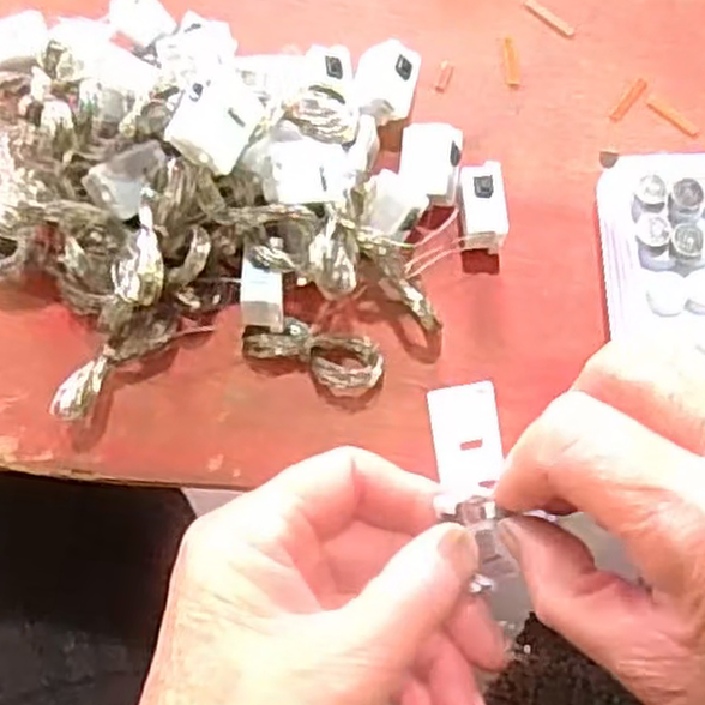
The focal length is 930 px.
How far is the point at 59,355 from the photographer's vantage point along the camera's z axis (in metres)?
0.322

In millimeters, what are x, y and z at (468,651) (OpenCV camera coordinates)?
(32, 82, 252)

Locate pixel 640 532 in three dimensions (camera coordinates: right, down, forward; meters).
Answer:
(0.060, 0.038, 0.190)

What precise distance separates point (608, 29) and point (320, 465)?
0.217 meters

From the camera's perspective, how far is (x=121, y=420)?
1.022ft

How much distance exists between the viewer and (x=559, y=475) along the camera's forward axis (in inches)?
7.88

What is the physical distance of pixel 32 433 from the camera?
315 mm

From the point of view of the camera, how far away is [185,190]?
0.296m

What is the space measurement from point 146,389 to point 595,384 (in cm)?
16.0

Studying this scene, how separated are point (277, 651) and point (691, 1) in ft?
0.965

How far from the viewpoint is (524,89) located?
348mm

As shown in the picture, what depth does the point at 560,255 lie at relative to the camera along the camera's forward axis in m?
0.324

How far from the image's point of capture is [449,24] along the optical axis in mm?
357

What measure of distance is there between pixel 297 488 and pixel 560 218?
0.147 m

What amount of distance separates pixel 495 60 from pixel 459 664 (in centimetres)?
22.3

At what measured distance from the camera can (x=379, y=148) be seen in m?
0.337

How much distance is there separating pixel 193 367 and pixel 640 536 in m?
0.172

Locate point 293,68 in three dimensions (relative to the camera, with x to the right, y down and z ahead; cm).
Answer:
(-2.0, -9.8, 32.3)
